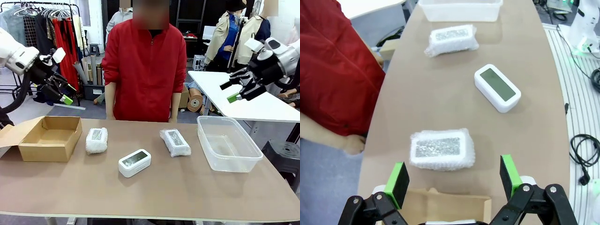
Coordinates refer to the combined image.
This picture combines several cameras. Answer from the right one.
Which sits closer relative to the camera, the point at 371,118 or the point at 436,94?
the point at 436,94

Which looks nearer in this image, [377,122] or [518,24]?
[377,122]

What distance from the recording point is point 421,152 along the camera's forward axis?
0.39 meters

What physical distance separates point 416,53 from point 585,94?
2.399 feet

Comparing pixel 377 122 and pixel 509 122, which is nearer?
pixel 509 122

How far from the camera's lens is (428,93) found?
51.4 centimetres

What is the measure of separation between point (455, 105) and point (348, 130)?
17.48 inches

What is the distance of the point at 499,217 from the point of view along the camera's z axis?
7.6 centimetres

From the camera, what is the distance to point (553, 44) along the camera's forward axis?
0.70 meters

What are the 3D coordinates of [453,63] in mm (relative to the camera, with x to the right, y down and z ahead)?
(6, -172, 547)

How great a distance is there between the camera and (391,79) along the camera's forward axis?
0.56 m

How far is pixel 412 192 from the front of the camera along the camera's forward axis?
0.41 metres

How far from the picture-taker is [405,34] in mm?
643

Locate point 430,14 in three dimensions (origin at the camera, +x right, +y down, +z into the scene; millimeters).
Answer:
(-83, -405, 597)

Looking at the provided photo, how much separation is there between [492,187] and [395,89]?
0.42 meters

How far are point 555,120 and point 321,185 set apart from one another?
2124 millimetres

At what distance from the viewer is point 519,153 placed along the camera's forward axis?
41.1 centimetres
